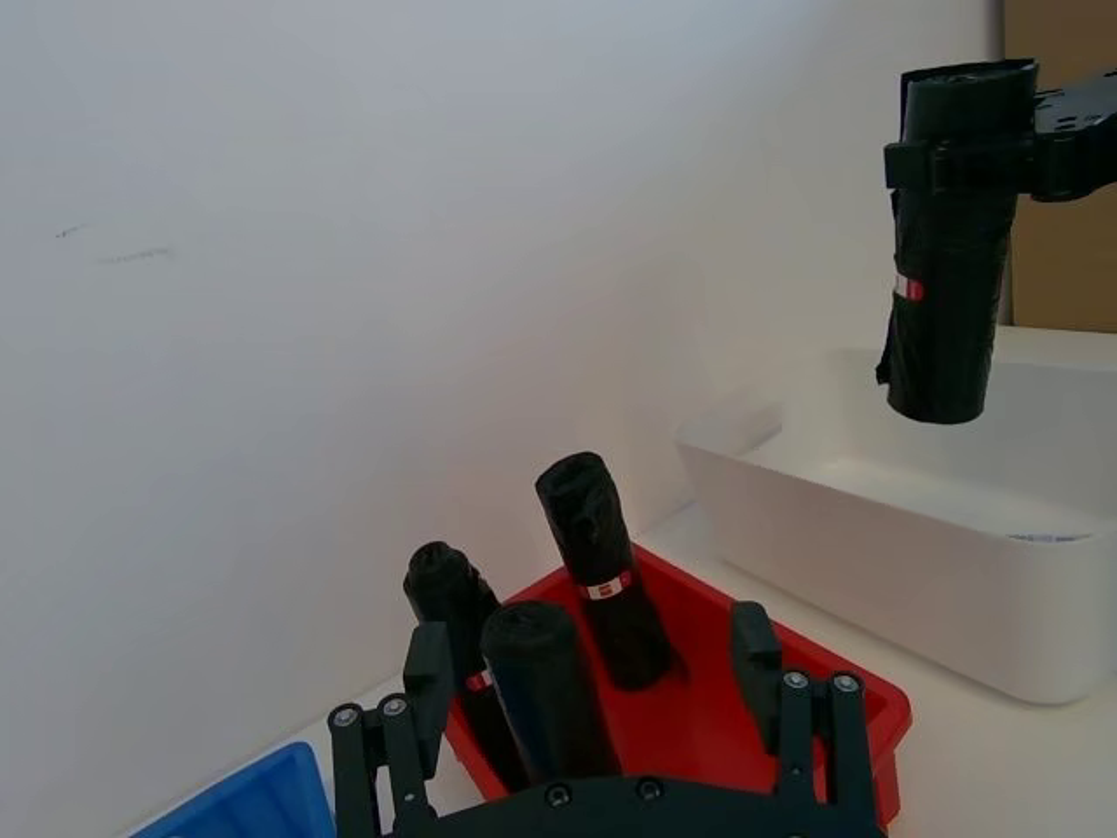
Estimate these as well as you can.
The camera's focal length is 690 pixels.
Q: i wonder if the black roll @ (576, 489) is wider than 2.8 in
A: no
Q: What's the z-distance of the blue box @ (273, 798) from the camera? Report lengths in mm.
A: 389 mm
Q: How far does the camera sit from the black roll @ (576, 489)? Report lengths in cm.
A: 39.6 cm
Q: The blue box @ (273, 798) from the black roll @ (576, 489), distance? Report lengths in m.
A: 0.248 m
